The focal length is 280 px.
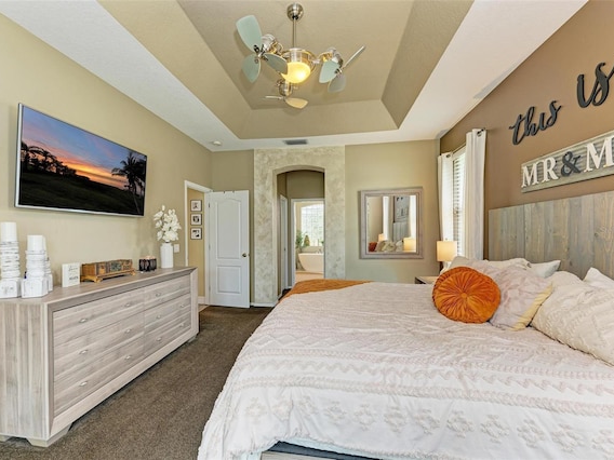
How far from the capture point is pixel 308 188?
23.2 feet

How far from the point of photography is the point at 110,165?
271 cm

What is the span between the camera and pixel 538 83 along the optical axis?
8.03 ft

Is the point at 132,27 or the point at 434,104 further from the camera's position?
the point at 434,104

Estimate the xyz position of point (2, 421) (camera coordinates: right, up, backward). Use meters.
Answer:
(-1.98, -1.24, -1.69)

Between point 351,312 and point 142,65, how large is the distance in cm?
288

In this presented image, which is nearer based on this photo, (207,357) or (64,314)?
(64,314)

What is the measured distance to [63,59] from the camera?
2.30 metres

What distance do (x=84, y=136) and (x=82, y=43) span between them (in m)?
0.74

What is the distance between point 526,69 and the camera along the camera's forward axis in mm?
2590

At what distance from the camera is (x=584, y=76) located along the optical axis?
6.63ft

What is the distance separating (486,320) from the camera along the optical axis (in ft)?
6.09

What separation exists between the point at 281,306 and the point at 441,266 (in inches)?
142

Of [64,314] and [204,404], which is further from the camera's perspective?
[204,404]

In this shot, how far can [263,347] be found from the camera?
142 cm

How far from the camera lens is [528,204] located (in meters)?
2.53

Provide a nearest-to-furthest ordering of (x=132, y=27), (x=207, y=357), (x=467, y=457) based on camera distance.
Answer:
(x=467, y=457) < (x=132, y=27) < (x=207, y=357)

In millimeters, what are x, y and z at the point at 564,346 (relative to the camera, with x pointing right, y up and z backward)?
(1272, -576, -1441)

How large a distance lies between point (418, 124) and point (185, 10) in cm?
325

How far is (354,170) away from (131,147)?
3468mm

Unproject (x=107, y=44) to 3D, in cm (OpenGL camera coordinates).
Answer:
(-167, 155, -222)

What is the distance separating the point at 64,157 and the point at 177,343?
2187mm

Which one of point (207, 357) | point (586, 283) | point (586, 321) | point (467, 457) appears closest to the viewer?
point (467, 457)
